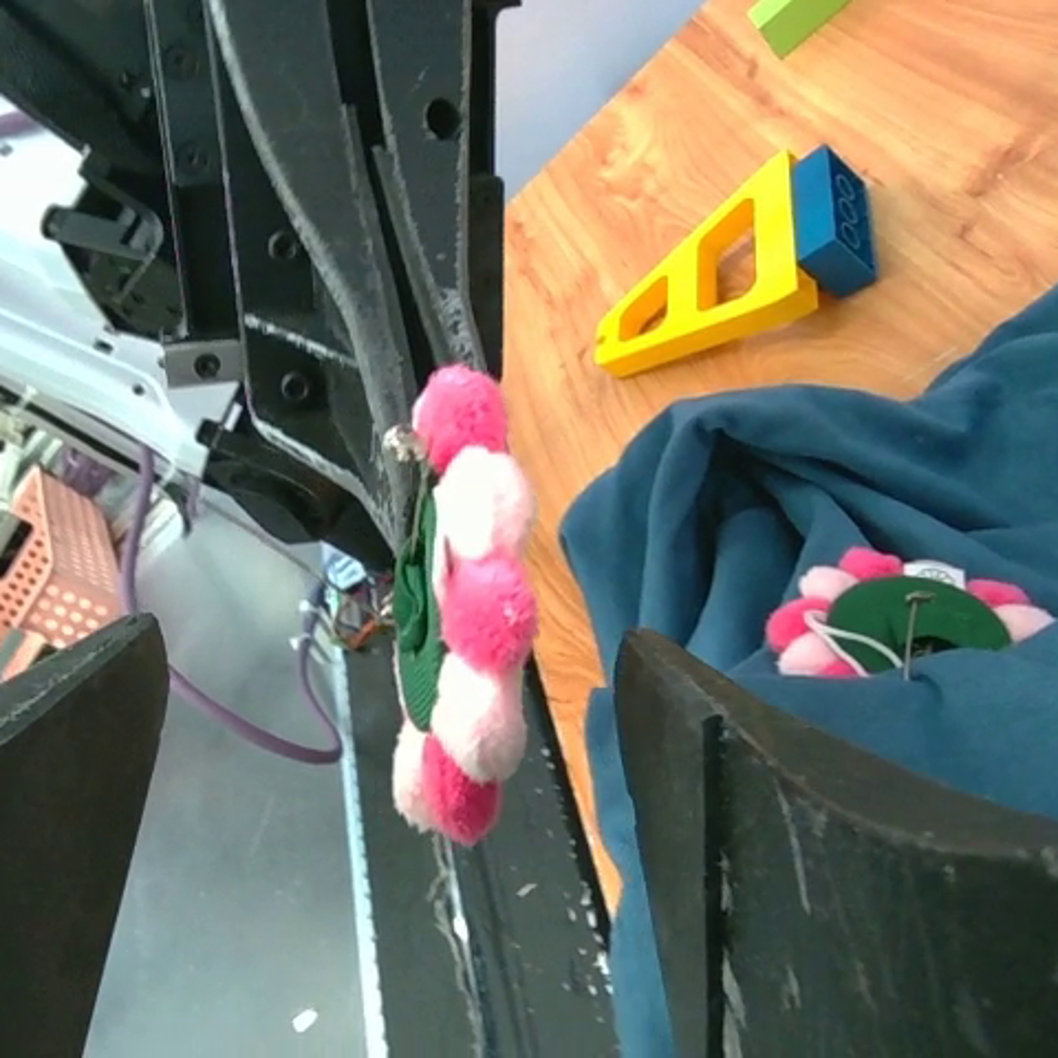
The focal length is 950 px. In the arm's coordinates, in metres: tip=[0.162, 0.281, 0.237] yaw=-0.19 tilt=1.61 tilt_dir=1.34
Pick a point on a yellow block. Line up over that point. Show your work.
Yellow block: at (671, 318)
Spot straight below the gripper: (942, 972)
Gap right in the image ≈ -0.012 m
Gap up in the image ≈ 0.303 m
Image right, in the arm's axes = (cos(yaw), sin(yaw)) = (cos(-0.19), sin(-0.19)) = (0.982, -0.189)
Image up, in the arm's axes = (-sin(yaw), cos(yaw)) = (0.189, 0.982)
Move = gap right × image right + gap up × image up = -0.012 × (0.982, -0.189) + 0.303 × (0.189, 0.982) = (0.045, 0.300) m
Target = tip + move = (0.162, 0.281) + (0.045, 0.300) = (0.207, 0.581) m
Distance to move = √(0.045² + 0.300²) = 0.303 m
Lined up already (within 0.02 m)? 0.303 ≥ 0.02, so no
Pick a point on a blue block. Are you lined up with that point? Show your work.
Blue block: at (827, 186)
Spot straight below the gripper: (942, 972)
Gap right in the image ≈ 0.077 m, after correcting for the viewing angle (in raw pixels, the point is left of the landing spot)
Gap up in the image ≈ 0.300 m
Image right, in the arm's axes = (cos(yaw), sin(yaw)) = (cos(-0.19), sin(-0.19)) = (0.982, -0.189)
Image up, in the arm's axes = (-sin(yaw), cos(yaw)) = (0.189, 0.982)
Move = gap right × image right + gap up × image up = 0.077 × (0.982, -0.189) + 0.300 × (0.189, 0.982) = (0.132, 0.280) m
Target = tip + move = (0.162, 0.281) + (0.132, 0.280) = (0.294, 0.561) m
Distance to move = √(0.132² + 0.280²) = 0.310 m
Lined up (within 0.02 m)? 0.310 ≥ 0.02, so no
